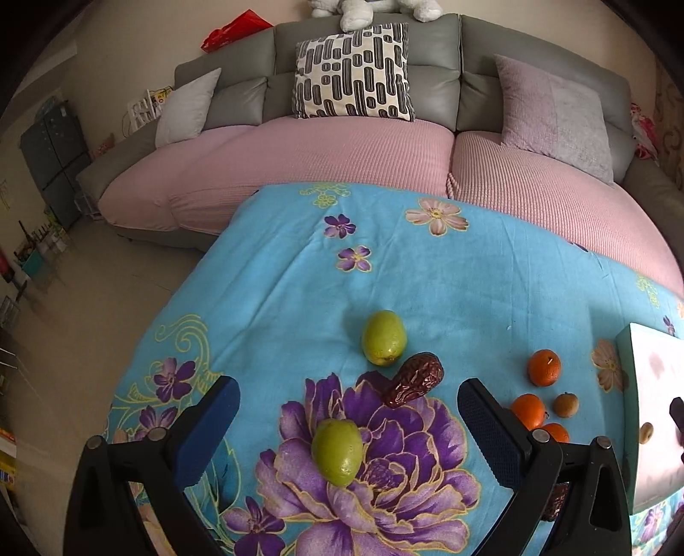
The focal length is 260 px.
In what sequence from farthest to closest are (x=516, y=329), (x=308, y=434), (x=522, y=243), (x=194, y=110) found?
(x=194, y=110) → (x=522, y=243) → (x=516, y=329) → (x=308, y=434)

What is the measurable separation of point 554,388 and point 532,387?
0.092 ft

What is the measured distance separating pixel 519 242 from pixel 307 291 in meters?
0.290

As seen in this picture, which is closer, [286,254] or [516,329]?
[516,329]

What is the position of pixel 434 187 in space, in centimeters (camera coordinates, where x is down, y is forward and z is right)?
(-21.2, 43.9, 16.5)

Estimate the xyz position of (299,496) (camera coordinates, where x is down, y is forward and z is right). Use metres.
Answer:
(0.150, 0.160, -0.036)

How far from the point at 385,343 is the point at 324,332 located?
6.3 cm

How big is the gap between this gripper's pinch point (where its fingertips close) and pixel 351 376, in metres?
0.093

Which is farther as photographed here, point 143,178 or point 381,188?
point 143,178

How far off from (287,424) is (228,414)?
0.116 m

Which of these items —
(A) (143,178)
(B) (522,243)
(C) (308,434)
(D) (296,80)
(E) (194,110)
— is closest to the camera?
(C) (308,434)

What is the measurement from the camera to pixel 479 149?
0.532 m

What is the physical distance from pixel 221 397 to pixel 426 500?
17.0 cm

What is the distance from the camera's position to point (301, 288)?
0.908 feet

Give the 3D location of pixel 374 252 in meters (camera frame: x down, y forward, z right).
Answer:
(-0.057, 0.302, 0.032)

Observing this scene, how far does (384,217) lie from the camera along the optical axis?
1.114ft

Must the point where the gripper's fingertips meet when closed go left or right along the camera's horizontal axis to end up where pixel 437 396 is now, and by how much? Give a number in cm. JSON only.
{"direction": "right", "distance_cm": 7.7}

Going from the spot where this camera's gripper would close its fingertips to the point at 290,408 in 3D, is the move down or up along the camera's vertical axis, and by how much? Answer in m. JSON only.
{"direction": "down", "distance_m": 0.054}

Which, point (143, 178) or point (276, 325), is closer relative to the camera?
point (276, 325)

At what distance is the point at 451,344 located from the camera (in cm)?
23.0

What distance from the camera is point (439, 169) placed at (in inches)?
19.02

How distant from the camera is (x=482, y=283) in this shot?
26.6 centimetres

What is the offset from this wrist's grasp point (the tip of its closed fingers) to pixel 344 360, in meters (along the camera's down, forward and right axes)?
(0.017, 0.097, -0.002)

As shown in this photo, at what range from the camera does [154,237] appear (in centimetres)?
82.9

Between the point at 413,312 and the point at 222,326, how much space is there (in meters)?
0.195

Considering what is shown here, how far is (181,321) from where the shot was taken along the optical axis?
0.829ft

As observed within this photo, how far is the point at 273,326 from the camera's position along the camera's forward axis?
0.824 ft
